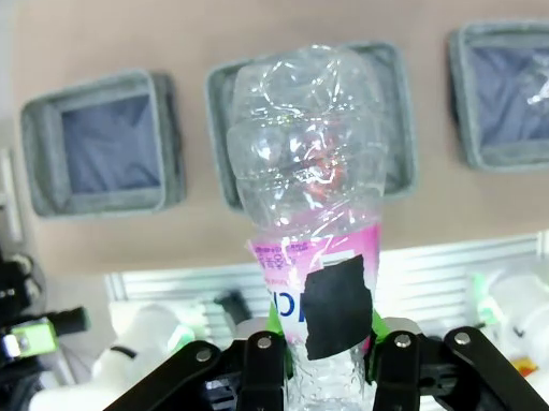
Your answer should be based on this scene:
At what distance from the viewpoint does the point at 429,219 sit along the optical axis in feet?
2.00

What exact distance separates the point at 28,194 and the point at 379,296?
2.370ft

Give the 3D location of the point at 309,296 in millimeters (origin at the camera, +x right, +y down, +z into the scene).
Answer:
(9, 24, 100)

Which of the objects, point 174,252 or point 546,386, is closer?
point 546,386

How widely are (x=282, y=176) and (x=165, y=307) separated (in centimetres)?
84.9

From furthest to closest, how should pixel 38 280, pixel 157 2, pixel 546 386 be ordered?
pixel 38 280, pixel 157 2, pixel 546 386

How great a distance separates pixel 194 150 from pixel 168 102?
93mm

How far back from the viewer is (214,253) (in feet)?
2.22

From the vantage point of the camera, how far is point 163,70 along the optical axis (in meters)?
0.63

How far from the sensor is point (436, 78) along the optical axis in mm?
564

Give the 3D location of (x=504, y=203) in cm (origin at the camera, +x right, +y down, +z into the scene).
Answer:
(38.4, -0.2, 58.3)

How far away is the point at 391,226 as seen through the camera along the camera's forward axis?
621 mm

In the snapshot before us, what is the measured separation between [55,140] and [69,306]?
150.1 centimetres

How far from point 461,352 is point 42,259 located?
85.6cm

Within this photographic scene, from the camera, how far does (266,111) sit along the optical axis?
10.0 centimetres

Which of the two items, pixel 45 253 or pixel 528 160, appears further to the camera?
pixel 45 253

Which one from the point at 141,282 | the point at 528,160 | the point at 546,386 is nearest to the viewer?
the point at 546,386

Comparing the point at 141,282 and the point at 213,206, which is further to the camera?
the point at 141,282

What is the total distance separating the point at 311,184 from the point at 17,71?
843mm

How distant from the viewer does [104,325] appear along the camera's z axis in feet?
6.00

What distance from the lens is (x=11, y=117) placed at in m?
1.68

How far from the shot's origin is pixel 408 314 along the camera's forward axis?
2.605 ft

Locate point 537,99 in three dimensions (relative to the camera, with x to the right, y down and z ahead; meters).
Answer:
(0.430, -0.173, 0.528)
